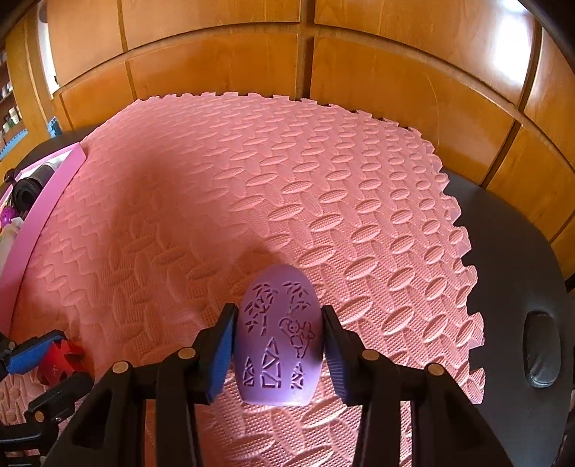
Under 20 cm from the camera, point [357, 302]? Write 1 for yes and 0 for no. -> 1
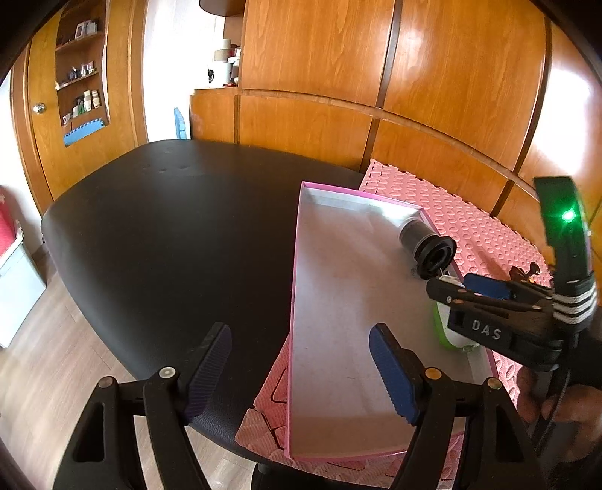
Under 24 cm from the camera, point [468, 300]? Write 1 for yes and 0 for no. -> 1
